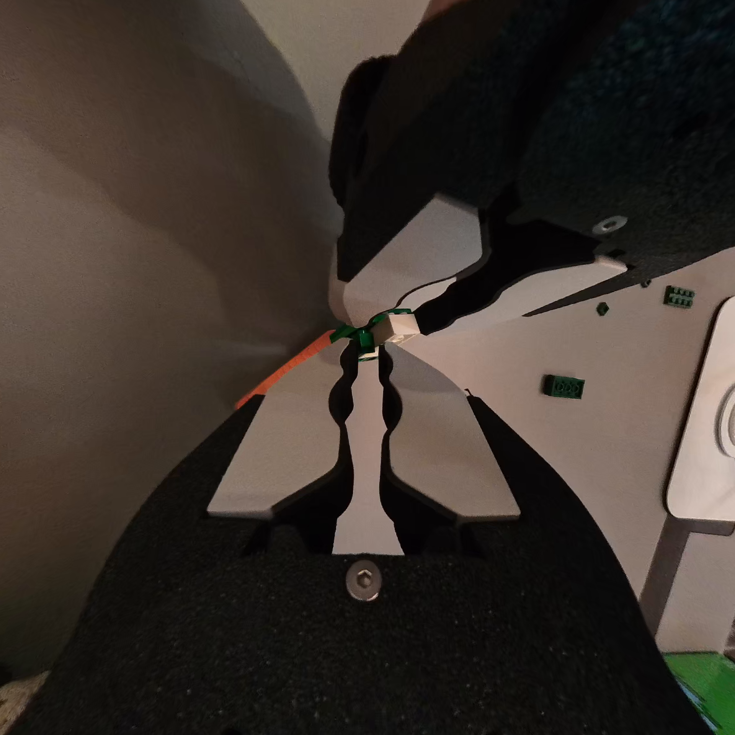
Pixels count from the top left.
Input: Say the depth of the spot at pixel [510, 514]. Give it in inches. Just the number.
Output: 2.5
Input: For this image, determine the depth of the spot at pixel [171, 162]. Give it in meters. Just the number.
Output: 0.154
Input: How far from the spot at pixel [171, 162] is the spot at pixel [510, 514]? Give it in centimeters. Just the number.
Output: 20.5
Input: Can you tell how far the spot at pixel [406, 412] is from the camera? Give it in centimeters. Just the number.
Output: 8.9
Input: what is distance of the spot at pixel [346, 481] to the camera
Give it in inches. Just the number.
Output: 2.9
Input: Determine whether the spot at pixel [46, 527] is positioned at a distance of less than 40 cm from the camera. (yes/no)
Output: Yes.
